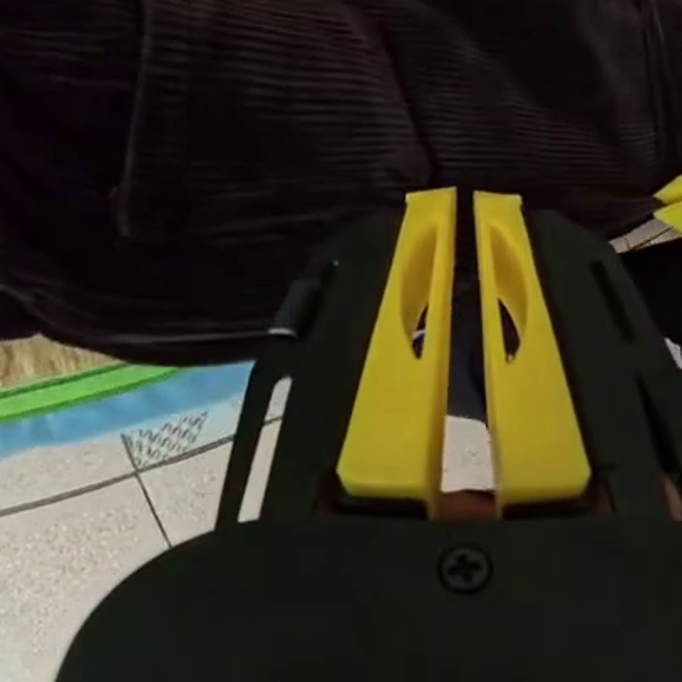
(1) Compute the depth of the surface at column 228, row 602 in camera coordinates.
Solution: approx. 6 centimeters
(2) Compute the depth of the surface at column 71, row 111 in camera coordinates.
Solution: approx. 17 centimeters
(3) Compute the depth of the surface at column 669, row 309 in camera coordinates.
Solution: approx. 49 centimeters
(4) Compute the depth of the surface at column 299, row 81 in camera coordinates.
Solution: approx. 21 centimeters
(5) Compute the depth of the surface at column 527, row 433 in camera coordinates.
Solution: approx. 7 centimeters
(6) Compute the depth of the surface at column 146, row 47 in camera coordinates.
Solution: approx. 17 centimeters
